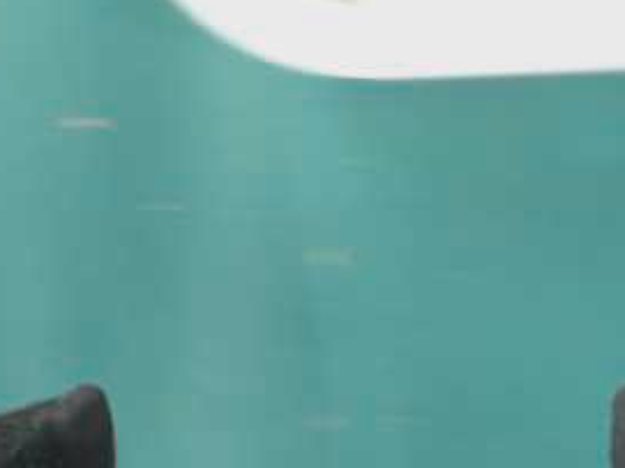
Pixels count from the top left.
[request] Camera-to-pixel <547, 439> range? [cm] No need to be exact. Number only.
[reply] 25
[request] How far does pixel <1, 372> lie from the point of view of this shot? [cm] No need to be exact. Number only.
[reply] 24
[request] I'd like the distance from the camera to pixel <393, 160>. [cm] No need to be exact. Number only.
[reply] 27
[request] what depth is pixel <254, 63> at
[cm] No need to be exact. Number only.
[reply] 27
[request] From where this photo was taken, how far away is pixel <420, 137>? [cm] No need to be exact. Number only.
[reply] 27
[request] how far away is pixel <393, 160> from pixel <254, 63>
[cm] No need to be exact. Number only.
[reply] 3
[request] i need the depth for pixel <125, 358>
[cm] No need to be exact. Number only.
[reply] 25
